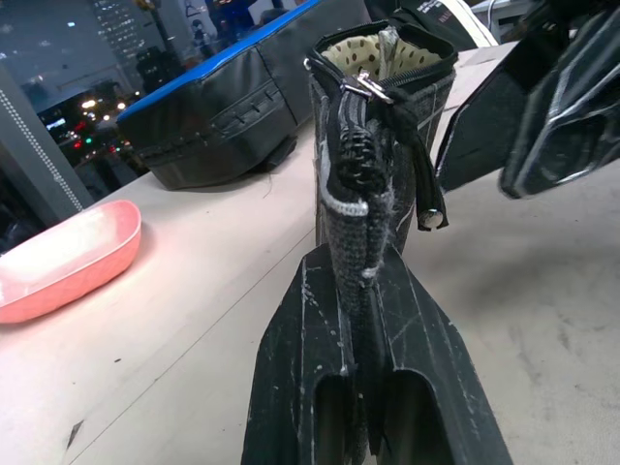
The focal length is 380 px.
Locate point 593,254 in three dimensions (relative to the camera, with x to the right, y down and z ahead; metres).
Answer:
(0.135, 0.011, 0.179)

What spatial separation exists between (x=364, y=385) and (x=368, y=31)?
0.126 metres

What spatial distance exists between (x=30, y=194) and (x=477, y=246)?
104.7cm

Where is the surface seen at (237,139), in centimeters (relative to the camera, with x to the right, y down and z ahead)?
(-7.2, -9.3, 38.9)

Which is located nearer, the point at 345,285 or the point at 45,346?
the point at 345,285

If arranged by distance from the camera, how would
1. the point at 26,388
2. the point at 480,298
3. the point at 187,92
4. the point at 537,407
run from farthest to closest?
the point at 187,92 → the point at 26,388 → the point at 480,298 → the point at 537,407

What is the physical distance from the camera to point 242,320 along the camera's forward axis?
0.233 m

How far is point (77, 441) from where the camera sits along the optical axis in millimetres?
196

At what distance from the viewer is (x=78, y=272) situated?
0.301 metres

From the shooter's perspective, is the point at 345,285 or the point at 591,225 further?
the point at 591,225

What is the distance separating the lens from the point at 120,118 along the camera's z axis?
0.450 metres

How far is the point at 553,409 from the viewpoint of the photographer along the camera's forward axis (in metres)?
0.129

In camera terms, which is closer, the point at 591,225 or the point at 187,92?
the point at 591,225

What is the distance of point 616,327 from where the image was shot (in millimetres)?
146

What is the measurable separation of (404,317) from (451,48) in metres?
0.101

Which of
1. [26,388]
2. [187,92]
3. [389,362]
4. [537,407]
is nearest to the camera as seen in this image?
[389,362]

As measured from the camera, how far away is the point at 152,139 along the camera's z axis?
1.444 ft

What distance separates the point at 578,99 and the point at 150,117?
410 millimetres

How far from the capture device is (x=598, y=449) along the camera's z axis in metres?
0.115

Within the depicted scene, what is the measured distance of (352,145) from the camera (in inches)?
2.63

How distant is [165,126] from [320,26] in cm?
22.6

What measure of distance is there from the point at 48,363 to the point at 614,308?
333 millimetres

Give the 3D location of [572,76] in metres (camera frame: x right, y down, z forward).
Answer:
(0.060, -0.035, 0.086)
